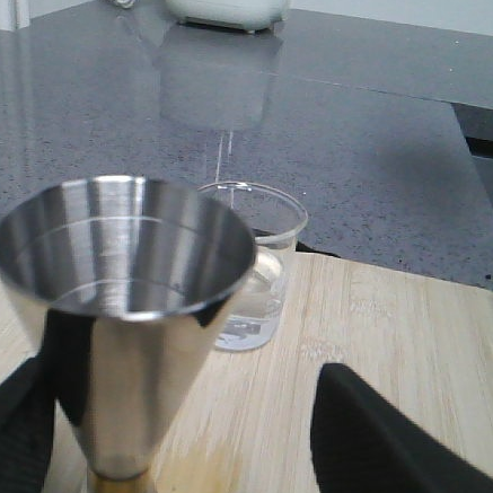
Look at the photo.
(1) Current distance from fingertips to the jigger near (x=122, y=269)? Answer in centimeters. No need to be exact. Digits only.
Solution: 3
